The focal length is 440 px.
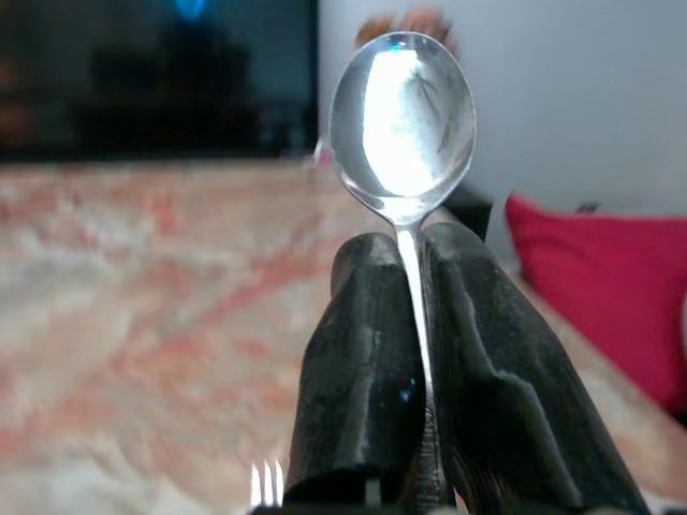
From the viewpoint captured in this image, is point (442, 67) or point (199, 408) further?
point (199, 408)

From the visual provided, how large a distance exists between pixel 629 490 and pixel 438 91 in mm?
93

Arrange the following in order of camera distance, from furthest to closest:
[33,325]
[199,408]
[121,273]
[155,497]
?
[121,273] > [33,325] > [199,408] > [155,497]

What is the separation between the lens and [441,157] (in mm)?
113

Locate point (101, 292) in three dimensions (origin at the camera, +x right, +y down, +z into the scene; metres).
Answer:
(-0.227, 0.036, 0.405)

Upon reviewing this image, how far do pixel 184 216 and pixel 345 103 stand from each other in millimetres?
517

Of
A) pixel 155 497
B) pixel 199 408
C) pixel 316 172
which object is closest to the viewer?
pixel 155 497

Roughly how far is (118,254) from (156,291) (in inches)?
3.97

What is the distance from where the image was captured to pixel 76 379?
302 millimetres

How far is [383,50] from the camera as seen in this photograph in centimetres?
11.3

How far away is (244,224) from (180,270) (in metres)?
0.134

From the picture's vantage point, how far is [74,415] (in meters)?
0.273

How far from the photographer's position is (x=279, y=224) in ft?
1.866

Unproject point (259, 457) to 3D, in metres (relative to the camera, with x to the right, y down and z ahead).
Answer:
(-0.049, 0.117, 0.250)

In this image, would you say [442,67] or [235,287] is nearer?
[442,67]

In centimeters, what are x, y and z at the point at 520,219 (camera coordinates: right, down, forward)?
(34.6, -6.8, 85.2)

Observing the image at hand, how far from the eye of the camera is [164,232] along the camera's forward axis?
532mm

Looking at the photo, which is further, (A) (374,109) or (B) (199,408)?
(B) (199,408)

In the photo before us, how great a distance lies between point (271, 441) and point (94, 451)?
0.330 feet

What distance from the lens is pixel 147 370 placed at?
31.3 cm

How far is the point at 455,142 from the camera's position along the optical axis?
11.3cm

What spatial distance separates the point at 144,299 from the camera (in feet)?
1.301

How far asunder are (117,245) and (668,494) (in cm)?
52.8
